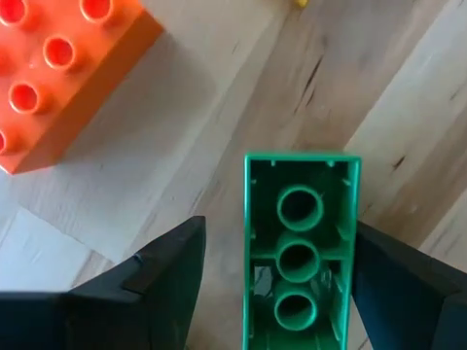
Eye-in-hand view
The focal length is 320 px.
Does a push to the right in the image carry the orange block at pixel (51, 52) away from or toward the green block at pixel (302, 186)? Return JSON.
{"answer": "toward"}

Which of the image's two halves, right or left, should you print if you want the orange block at pixel (51, 52) out of the print? Return JSON.
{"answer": "right"}

